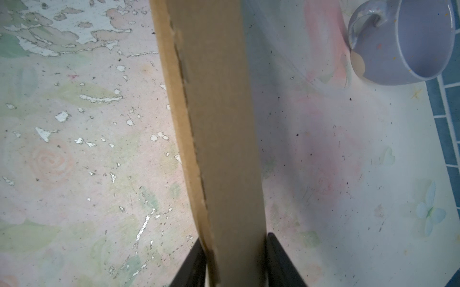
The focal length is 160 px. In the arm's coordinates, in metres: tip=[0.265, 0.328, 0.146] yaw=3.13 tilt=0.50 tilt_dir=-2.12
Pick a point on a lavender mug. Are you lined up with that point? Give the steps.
Lavender mug: at (412, 31)
Where the gripper would land: (206, 184)
Error right in the picture ≈ 0.314 m
Error up in the picture ≈ 0.217 m
Picture right, in the arm's axes = (cos(yaw), sin(yaw)) = (cos(3.13), sin(3.13)) = (-1.000, 0.012)
Picture up, in the arm's axes = (-sin(yaw), cos(yaw)) = (-0.012, -1.000)
Move = error right × picture right + error up × picture up = 0.314 × (-1.000, 0.012) + 0.217 × (-0.012, -1.000) = (-0.317, -0.213) m
Target = tip + move = (0.265, 0.328) + (-0.317, -0.213) = (-0.052, 0.115) m
Distance to move = √((-0.317)² + (-0.213)²) = 0.382 m
Lined up (within 0.02 m)? 0.382 ≥ 0.02, so no
